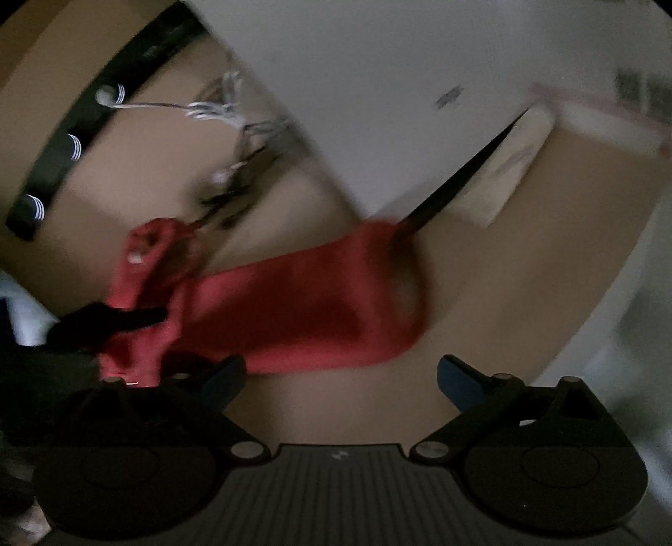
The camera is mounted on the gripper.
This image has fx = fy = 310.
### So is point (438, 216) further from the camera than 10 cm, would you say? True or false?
True

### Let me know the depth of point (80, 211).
Roughly 42.0 cm from the viewpoint.

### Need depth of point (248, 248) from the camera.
That's 36.9 cm.

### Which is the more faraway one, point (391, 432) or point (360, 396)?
Point (360, 396) is deeper.

